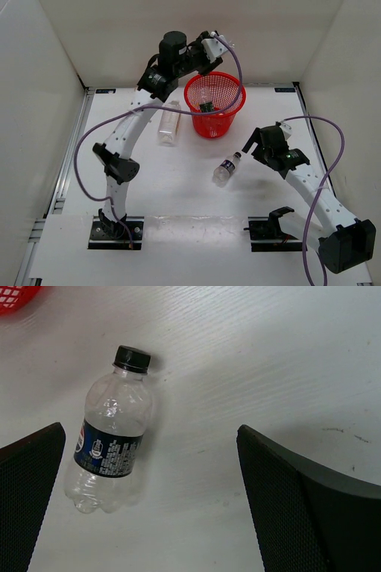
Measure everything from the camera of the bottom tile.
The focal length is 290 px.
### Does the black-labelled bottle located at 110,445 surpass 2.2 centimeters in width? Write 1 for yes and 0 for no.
1

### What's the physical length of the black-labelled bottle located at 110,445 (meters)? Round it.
Approx. 0.15 meters

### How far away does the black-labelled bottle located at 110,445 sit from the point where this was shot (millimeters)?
Approx. 247 millimeters

